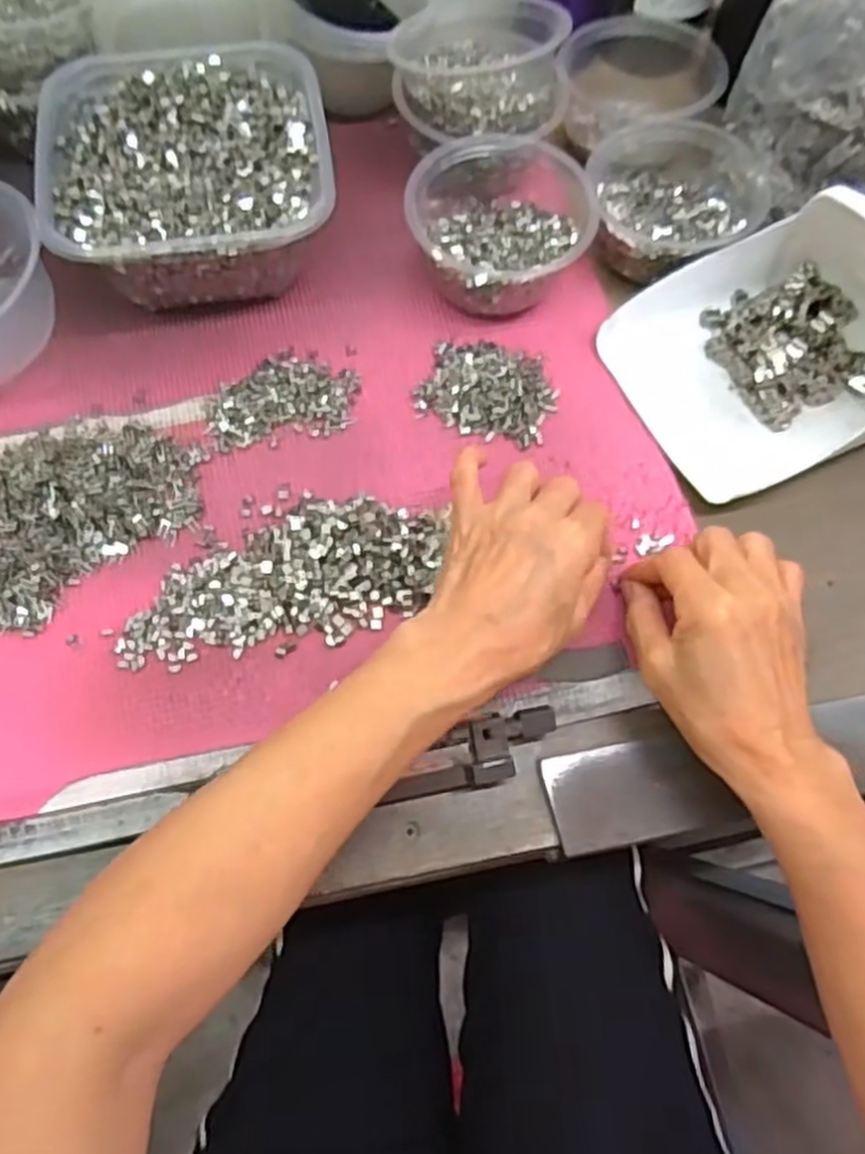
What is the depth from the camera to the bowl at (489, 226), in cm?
50.3
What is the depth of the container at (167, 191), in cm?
50.7
